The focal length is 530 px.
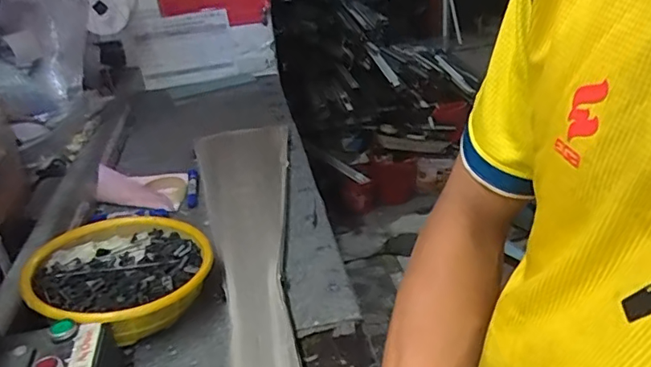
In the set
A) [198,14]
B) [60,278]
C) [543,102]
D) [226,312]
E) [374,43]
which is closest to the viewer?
[543,102]

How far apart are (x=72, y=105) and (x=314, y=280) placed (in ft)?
2.161

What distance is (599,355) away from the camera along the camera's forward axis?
21.9 centimetres

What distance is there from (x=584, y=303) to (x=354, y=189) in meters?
2.475

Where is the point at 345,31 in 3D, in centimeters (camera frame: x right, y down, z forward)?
(10.1, -74.5, 259.9)

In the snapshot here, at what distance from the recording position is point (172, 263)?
0.725 m

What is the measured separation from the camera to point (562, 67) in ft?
0.869

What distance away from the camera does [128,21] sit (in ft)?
4.821

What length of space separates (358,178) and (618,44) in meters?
2.462

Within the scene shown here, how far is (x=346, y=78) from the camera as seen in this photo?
2.720 meters

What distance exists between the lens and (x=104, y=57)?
1469mm

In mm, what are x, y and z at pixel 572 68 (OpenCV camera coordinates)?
(120, -56, 257)

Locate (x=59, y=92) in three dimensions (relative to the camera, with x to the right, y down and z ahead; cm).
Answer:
(-52.2, -17.9, 103.9)

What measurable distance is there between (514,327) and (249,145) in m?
0.948

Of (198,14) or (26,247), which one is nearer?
(26,247)

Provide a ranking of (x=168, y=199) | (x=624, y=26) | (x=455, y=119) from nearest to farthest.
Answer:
(x=624, y=26), (x=168, y=199), (x=455, y=119)

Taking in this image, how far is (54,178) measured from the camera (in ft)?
3.306

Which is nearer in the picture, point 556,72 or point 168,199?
point 556,72

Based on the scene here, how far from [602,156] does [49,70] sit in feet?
3.439

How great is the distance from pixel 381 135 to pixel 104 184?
187.4cm

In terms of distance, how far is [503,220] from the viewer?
395mm

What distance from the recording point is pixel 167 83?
1.598 metres
